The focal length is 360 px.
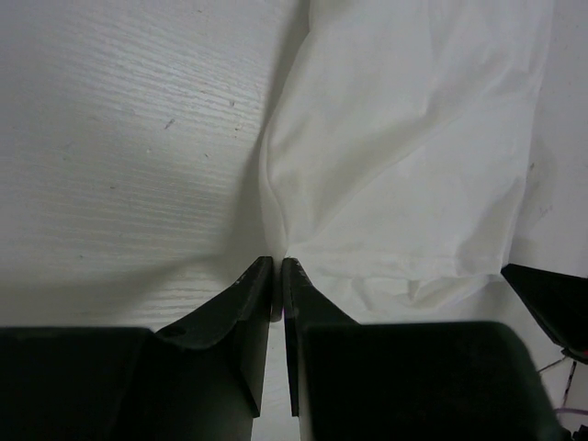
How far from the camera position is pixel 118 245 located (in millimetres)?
135

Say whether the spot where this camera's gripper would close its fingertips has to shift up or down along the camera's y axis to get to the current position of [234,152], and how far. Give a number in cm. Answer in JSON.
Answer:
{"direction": "up", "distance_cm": 4.8}

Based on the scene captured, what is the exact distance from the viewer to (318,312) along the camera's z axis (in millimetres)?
87

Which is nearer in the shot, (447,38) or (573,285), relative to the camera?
(447,38)

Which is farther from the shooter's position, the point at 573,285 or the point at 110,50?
the point at 573,285

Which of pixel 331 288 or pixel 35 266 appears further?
pixel 331 288

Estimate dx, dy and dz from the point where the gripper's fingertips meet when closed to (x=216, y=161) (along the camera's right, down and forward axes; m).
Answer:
(-0.025, -0.044, 0.003)

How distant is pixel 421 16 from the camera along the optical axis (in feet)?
0.688

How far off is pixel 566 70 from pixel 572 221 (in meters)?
0.231

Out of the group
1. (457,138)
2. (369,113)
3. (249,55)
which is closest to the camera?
(249,55)

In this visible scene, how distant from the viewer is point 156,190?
0.459 ft

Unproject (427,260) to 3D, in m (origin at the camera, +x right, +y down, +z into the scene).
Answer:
(0.104, 0.026, 0.264)

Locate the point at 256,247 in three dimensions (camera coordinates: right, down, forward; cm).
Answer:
(-1.5, 1.1, 17.5)

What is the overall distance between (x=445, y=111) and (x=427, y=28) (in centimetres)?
5.5

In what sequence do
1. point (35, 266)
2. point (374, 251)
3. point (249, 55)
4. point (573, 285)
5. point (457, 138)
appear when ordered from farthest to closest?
1. point (573, 285)
2. point (457, 138)
3. point (374, 251)
4. point (249, 55)
5. point (35, 266)

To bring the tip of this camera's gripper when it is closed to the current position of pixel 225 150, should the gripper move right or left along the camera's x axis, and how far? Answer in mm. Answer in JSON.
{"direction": "left", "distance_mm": 22}

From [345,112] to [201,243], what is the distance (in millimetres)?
101

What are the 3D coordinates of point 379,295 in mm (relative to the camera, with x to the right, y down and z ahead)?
(62, 46, 238)

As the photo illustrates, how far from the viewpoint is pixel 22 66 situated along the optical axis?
0.108m

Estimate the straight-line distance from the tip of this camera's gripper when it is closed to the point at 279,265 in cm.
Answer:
1.8

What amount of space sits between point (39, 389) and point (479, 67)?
306mm

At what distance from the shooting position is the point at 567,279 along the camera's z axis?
12.57 inches

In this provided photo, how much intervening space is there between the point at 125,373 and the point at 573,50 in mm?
496

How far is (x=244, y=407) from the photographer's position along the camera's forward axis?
99 millimetres

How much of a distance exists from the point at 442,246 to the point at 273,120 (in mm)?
181

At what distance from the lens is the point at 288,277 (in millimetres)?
125

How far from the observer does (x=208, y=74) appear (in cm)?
14.3
